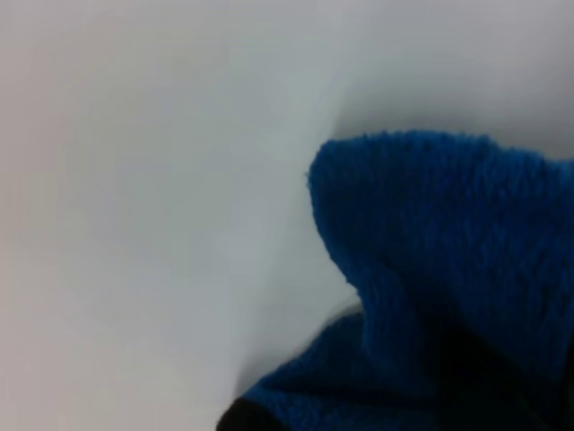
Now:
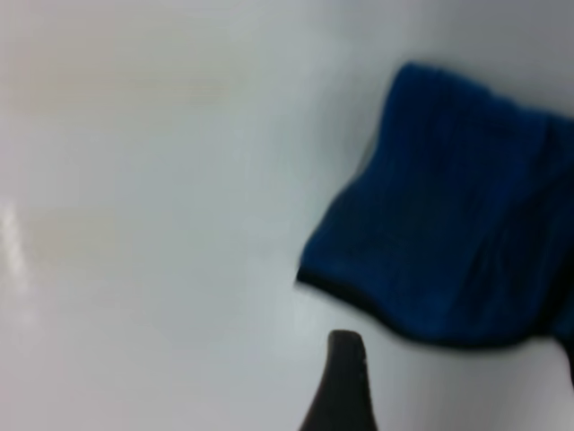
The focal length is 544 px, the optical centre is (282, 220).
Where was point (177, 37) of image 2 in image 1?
out of view
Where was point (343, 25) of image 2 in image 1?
out of view
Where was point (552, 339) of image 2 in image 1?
out of view
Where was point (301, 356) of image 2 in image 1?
out of view
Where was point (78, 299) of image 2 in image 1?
out of view
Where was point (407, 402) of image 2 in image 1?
out of view
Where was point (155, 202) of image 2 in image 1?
out of view
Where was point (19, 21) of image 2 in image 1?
out of view
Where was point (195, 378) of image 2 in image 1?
out of view
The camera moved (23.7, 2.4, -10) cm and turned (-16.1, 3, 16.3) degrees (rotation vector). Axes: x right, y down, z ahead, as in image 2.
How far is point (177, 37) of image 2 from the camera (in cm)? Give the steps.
In image 1: out of view, so can't triangulate
Estimated depth ≈ 19.8 cm
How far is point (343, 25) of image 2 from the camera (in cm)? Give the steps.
In image 1: out of view, so can't triangulate
Estimated depth ≈ 19.2 cm
